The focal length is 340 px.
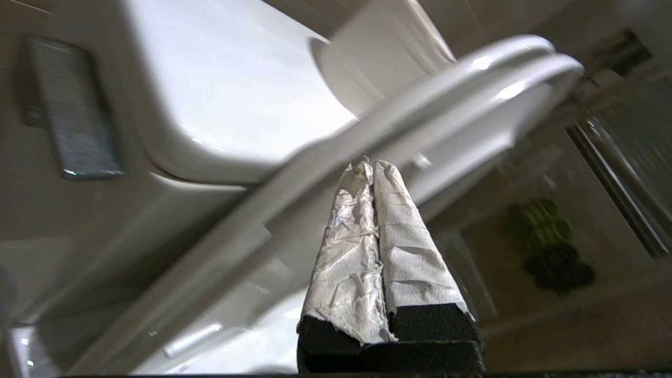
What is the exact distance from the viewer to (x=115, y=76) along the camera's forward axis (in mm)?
177

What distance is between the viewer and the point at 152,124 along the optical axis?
0.545 feet

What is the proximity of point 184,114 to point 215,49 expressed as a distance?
73mm

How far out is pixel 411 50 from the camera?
30.3 cm

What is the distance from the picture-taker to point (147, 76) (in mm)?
167

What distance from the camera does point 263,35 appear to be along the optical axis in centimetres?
28.6

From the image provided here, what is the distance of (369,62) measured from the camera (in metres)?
0.314

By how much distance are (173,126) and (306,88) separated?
15.0 cm

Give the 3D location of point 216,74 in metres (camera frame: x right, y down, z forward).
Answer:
(-0.072, -0.073, 0.203)

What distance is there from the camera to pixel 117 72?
0.175 metres

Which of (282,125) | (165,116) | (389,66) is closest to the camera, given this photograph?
(165,116)

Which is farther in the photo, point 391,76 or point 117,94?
point 391,76

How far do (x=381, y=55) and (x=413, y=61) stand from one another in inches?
1.16

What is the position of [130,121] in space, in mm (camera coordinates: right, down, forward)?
(-106, -38, 173)

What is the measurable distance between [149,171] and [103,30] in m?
0.083

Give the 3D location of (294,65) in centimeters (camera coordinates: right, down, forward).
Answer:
(-3.7, -11.3, 29.5)

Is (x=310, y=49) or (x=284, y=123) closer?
(x=284, y=123)

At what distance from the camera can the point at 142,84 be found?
0.167 meters

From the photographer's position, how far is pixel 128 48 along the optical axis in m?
0.173

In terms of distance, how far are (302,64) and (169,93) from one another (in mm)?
166

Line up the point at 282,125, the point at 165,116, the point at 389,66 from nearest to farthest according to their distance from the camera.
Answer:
the point at 165,116 → the point at 282,125 → the point at 389,66

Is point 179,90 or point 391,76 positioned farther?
point 391,76

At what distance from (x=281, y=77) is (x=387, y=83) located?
0.110 meters
